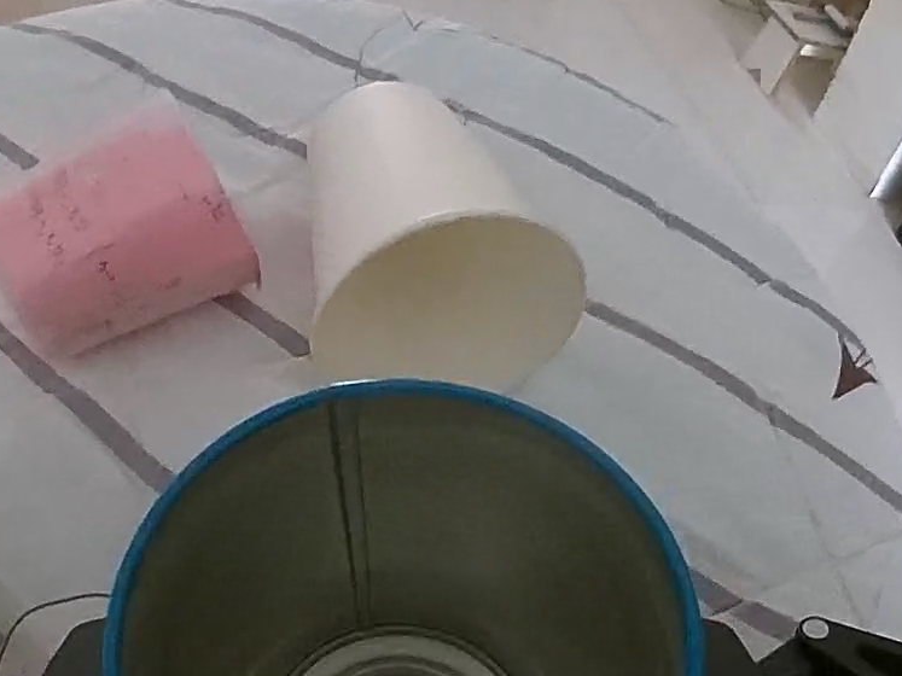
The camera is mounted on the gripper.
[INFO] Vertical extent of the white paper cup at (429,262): 3 inches
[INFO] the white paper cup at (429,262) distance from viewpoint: 7 inches
